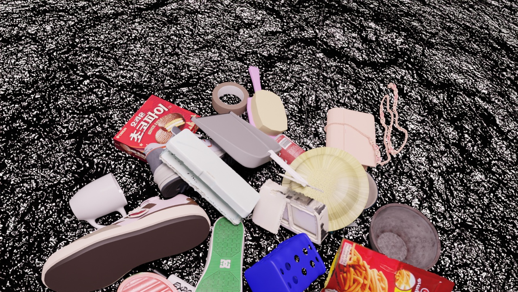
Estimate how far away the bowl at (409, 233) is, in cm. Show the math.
Edge pixels: (370, 221), (440, 246)
True span across the line of sight ≈ 15.4 cm
Apparent span = sqrt((440 - 370)^2 + (246 - 221)^2) = 74 px
Focal length ≈ 370 px
Distance from the camera = focal length * true span / apparent span = 370 * 15.4 / 74 = 77.0 cm
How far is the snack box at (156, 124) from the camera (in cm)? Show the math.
Edge pixels: (180, 107), (134, 157)
True span across the line of sight ≈ 15.7 cm
Apparent span = sqrt((180 - 134)^2 + (157 - 107)^2) = 68 px
Distance from the camera = focal length * true span / apparent span = 370 * 15.7 / 68 = 85.4 cm
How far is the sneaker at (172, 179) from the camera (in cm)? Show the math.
Edge pixels: (153, 181), (218, 144)
True span across the line of sight ≈ 15.6 cm
Apparent span = sqrt((218 - 153)^2 + (181 - 144)^2) = 75 px
Distance from the camera = focal length * true span / apparent span = 370 * 15.6 / 75 = 77.0 cm
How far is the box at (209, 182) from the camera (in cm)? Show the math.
Edge pixels: (169, 139), (251, 211)
True span across the line of sight ≈ 20.5 cm
Apparent span = sqrt((251 - 169)^2 + (211 - 139)^2) = 109 px
Distance from the camera = focal length * true span / apparent span = 370 * 20.5 / 109 = 69.6 cm
